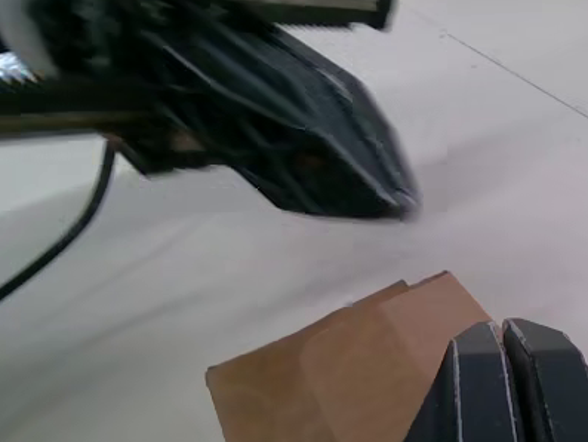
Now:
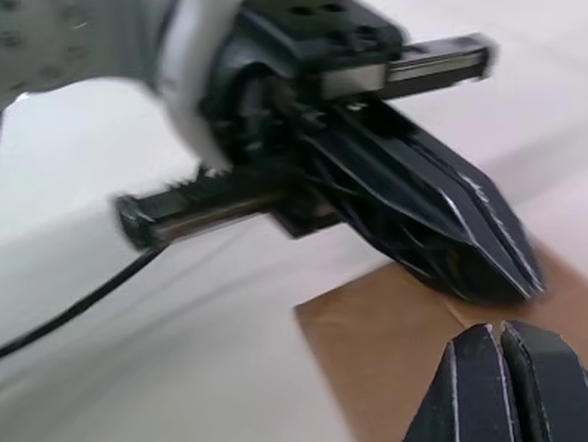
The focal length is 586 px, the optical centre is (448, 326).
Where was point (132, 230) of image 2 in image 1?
moved
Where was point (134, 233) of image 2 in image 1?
moved
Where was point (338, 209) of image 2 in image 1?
moved
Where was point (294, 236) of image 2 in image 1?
moved
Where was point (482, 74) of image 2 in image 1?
moved
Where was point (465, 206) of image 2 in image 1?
moved
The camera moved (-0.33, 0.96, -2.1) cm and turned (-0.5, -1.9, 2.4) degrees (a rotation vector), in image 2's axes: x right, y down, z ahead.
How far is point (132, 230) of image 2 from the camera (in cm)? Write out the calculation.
Same point in image 1: it moved, so can't triangulate
Depth ≈ 14.1 cm
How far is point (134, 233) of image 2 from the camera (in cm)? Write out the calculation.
Same point in image 1: it moved, so can't triangulate
Depth ≈ 14.1 cm
